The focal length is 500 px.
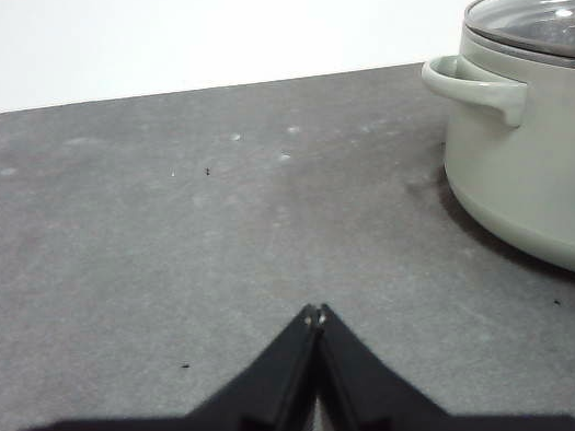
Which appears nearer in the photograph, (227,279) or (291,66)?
(227,279)

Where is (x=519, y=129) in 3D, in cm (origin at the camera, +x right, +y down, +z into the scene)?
(13.0, -4.8, 27.3)

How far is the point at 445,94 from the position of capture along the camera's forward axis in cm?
28.0

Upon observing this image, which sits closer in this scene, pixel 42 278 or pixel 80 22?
pixel 42 278

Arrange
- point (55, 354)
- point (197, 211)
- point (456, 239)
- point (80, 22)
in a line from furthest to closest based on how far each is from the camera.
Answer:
point (80, 22)
point (197, 211)
point (456, 239)
point (55, 354)

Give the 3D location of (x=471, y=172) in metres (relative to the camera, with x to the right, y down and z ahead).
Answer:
(0.122, -0.029, 0.325)

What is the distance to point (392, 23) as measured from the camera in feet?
2.343

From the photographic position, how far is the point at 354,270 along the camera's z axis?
13.06 inches

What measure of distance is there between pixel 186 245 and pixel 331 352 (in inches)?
11.41

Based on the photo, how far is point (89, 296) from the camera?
0.337 metres

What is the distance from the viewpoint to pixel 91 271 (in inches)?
14.17

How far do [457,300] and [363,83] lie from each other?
0.444 m

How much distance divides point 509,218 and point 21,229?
37.4 cm

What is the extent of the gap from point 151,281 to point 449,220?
0.221m

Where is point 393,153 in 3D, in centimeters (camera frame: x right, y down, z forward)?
(10.4, -6.1, 48.1)

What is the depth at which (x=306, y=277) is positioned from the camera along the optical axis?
0.331 meters

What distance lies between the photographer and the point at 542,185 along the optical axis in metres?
0.275

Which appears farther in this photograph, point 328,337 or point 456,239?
point 456,239

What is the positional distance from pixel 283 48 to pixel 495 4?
402 millimetres

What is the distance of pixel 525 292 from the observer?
29.7 centimetres

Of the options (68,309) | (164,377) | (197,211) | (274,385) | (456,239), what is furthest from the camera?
(197,211)

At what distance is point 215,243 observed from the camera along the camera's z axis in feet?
1.236

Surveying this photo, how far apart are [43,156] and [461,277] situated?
0.453 m
